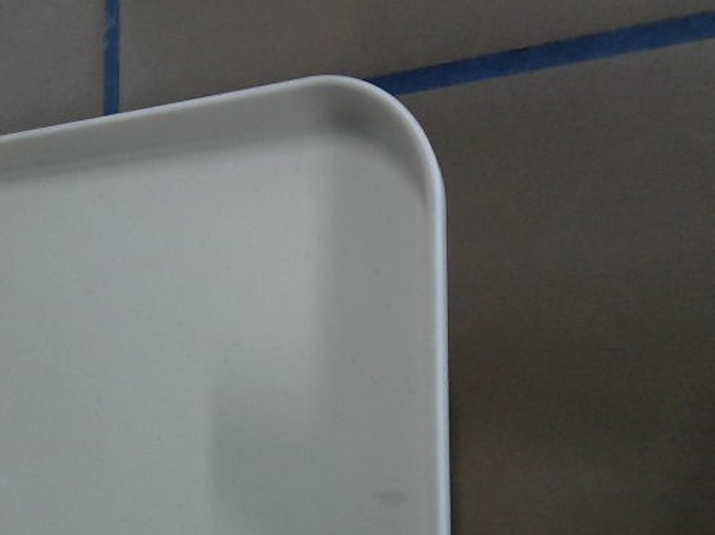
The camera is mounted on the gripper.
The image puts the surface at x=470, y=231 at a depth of 26 cm.
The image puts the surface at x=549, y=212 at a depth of 25 cm.
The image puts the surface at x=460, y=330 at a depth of 26 cm.
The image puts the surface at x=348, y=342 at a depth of 23 cm.
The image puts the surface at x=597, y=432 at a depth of 23 cm.
